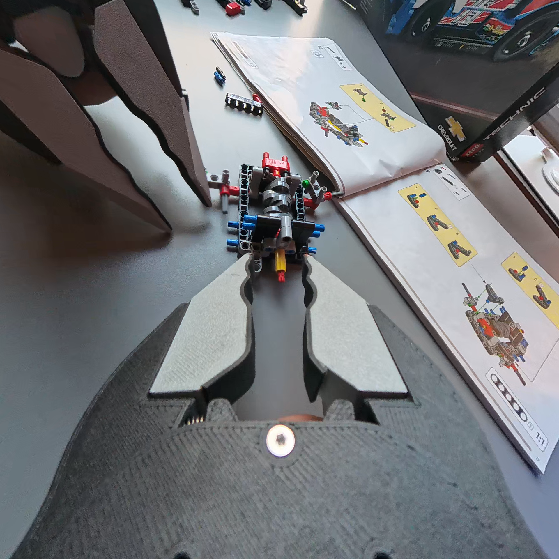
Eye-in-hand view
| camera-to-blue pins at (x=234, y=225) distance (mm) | 180 |
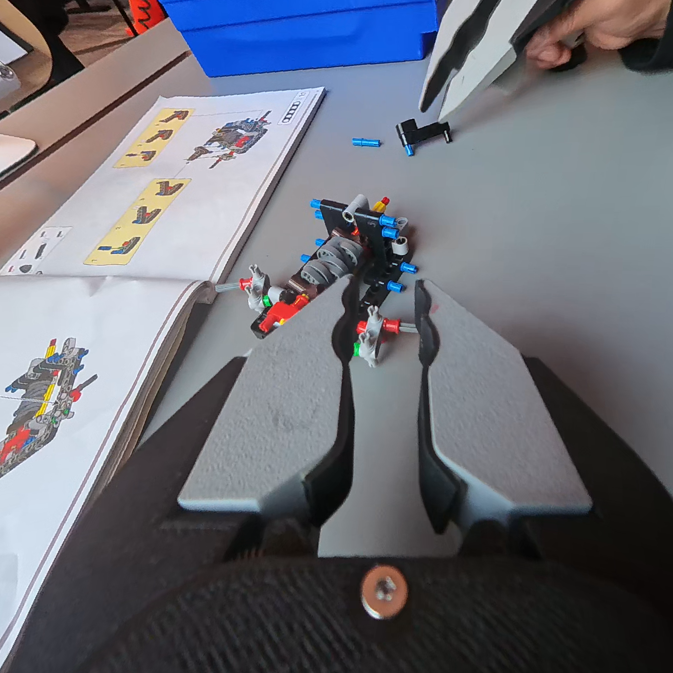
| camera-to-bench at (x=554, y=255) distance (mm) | 206 |
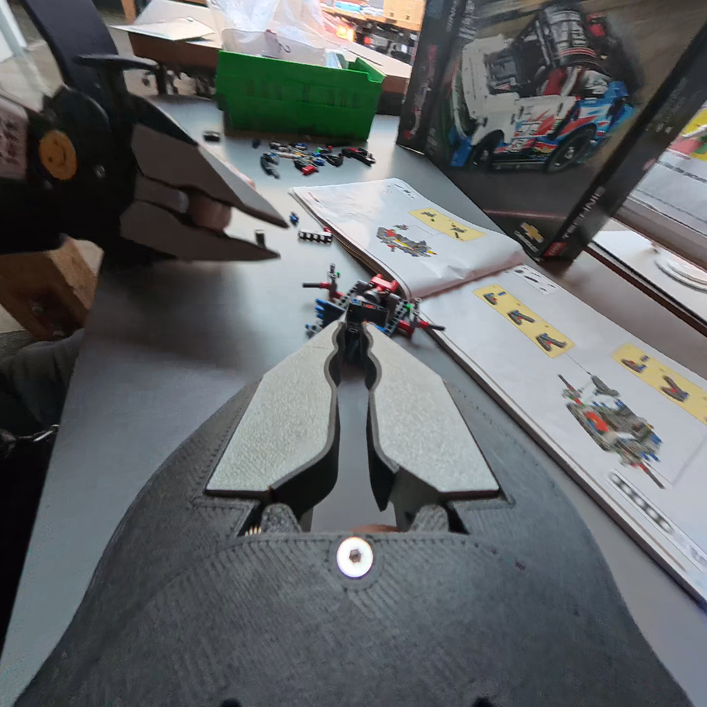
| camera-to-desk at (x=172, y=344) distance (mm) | 222 |
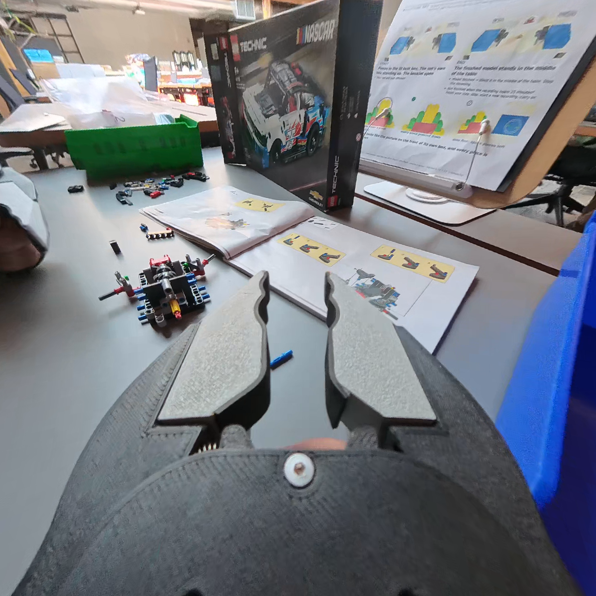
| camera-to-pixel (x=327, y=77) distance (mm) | 350 |
